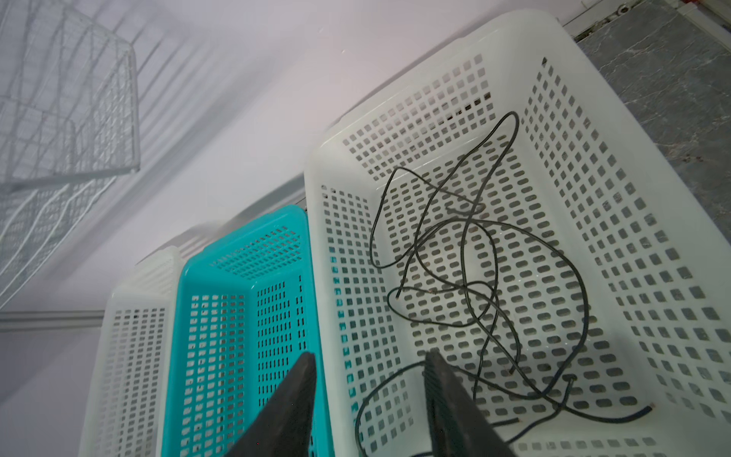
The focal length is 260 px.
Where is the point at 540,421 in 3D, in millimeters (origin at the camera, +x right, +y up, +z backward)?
(146, -162, -221)

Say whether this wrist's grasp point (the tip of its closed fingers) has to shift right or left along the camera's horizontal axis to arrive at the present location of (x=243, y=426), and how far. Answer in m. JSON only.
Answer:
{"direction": "left", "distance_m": 0.031}

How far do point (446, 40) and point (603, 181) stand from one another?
21.8 centimetres

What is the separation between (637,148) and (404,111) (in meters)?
0.19

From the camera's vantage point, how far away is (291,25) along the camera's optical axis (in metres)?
0.24

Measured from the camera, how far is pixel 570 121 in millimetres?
204

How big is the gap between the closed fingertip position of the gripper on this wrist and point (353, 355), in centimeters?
16.1

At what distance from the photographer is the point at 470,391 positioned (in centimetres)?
25.3

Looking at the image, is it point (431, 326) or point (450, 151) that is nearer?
point (431, 326)

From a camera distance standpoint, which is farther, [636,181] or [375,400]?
[375,400]

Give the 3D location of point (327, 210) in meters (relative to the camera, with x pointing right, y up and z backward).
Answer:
(-0.048, 0.010, -0.292)

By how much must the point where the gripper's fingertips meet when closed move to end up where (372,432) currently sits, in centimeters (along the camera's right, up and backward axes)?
(0.4, -12.3, -12.9)

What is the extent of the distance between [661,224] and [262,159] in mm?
408

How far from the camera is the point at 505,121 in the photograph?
0.961 ft

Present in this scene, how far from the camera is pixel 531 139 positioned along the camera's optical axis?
268 millimetres

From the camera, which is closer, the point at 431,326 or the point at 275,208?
the point at 431,326

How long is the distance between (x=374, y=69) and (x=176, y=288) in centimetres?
41.0

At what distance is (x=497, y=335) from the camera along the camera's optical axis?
0.25m

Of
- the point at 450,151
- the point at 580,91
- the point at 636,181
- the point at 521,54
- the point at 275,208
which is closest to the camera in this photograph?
the point at 636,181

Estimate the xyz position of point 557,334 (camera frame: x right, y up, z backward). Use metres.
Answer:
(0.170, -0.097, -0.231)

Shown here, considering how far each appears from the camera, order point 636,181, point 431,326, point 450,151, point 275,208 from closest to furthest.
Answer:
point 636,181 → point 431,326 → point 450,151 → point 275,208

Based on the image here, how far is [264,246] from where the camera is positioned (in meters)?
0.36

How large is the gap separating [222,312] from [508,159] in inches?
18.14

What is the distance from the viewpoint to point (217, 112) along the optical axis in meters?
0.30

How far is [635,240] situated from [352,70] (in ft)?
0.97

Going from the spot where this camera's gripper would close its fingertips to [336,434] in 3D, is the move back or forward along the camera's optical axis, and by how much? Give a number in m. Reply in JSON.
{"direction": "forward", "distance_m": 0.112}

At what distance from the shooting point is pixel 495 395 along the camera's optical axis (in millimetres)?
244
